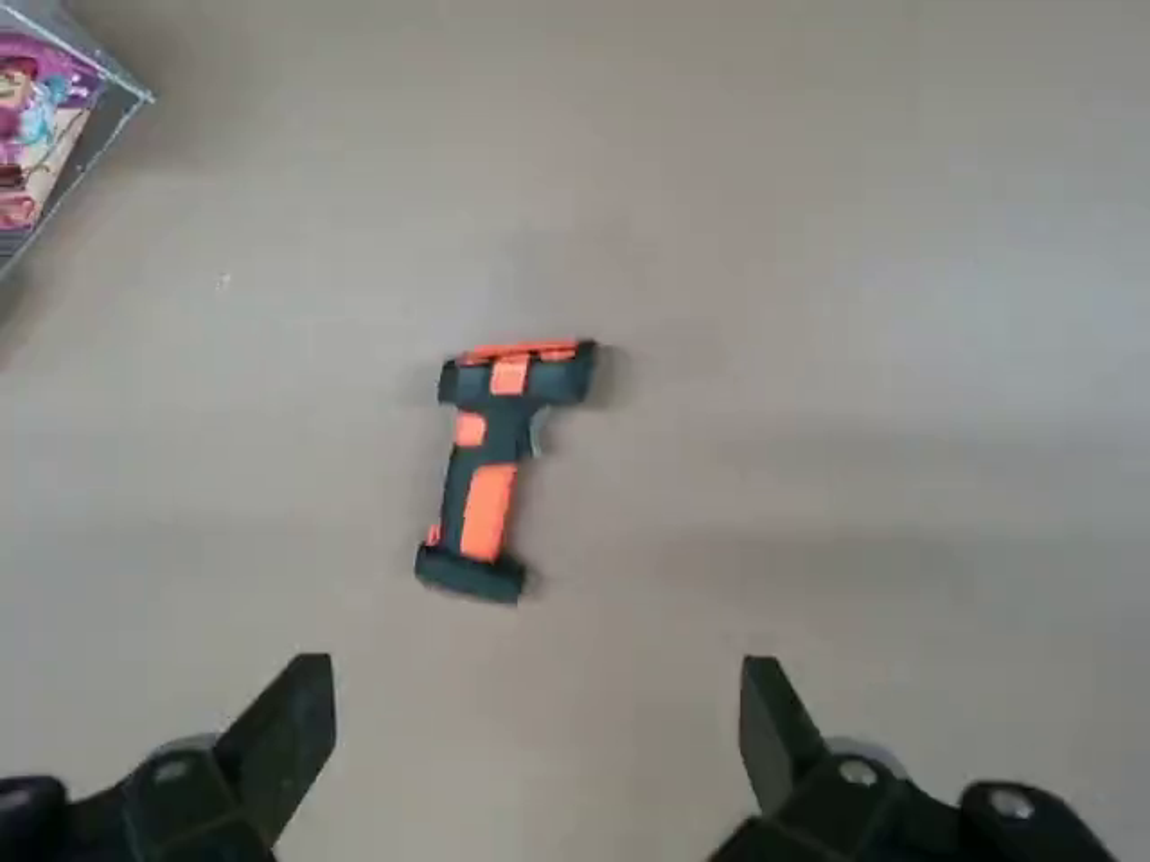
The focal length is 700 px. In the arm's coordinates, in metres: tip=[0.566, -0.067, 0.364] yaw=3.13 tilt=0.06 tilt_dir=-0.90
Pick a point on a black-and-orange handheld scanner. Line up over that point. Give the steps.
Black-and-orange handheld scanner: at (486, 471)
Going straight down, the gripper lands at: (593, 468)
Offset right in the picture ≈ -0.076 m
Offset up in the picture ≈ 0.000 m
Picture right, in the arm's axes = (cos(yaw), sin(yaw)) = (cos(3.13), sin(3.13)) = (-1.000, 0.012)
Picture up, in the arm's axes = (-sin(yaw), cos(yaw)) = (-0.012, -1.000)
Move = offset right × picture right + offset up × picture up = -0.076 × (-1.000, 0.012) + 0.000 × (-0.012, -1.000) = (0.076, -0.001) m
Target = tip + move = (0.566, -0.067) + (0.076, -0.001) = (0.642, -0.068) m
Length of the move = √(0.076² + (-0.001)²) = 0.076 m
Already lined up (within 0.02 m)? 0.076 ≥ 0.02, so no
